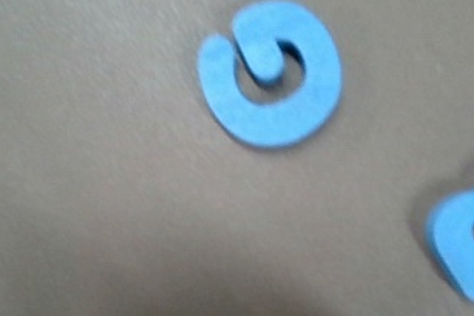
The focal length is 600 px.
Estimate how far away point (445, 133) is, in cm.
14.3
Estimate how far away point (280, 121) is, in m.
0.137
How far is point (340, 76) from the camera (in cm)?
13.6
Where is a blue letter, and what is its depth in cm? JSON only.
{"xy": [272, 28], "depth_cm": 13.5}
